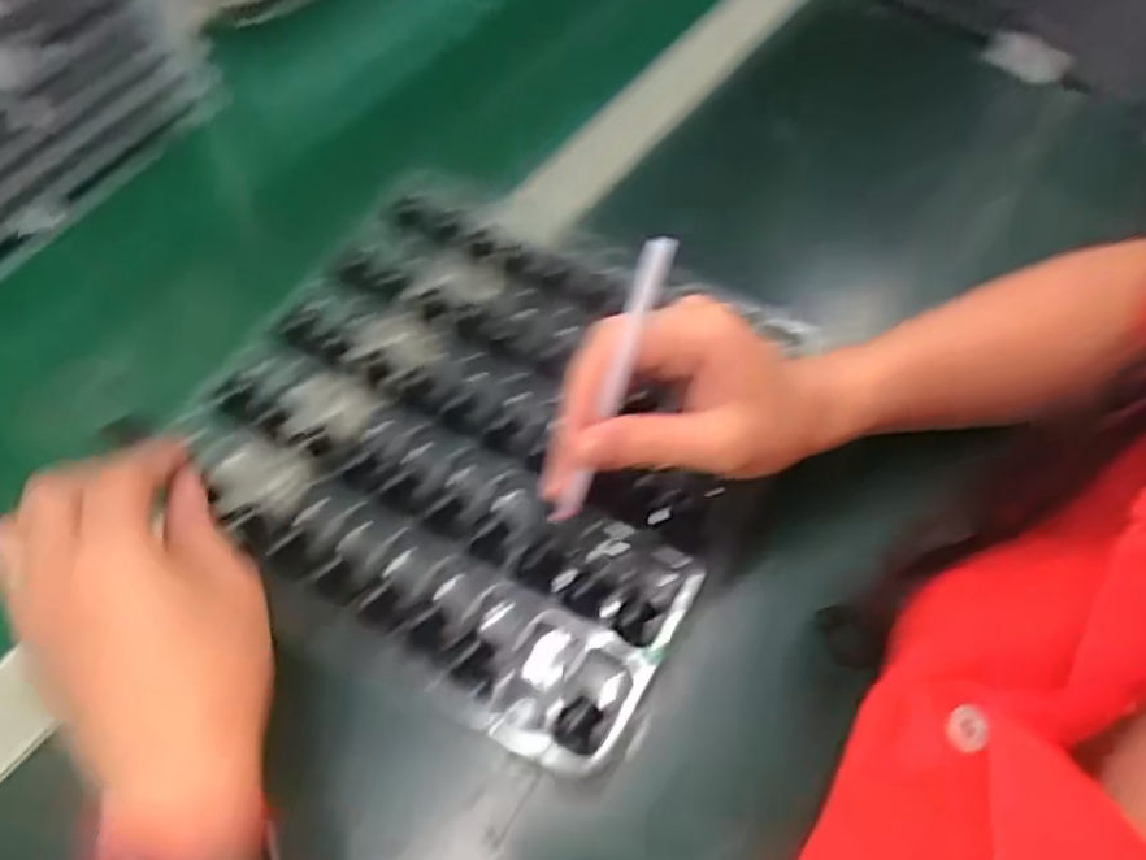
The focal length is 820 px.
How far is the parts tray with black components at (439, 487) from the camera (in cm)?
40.1
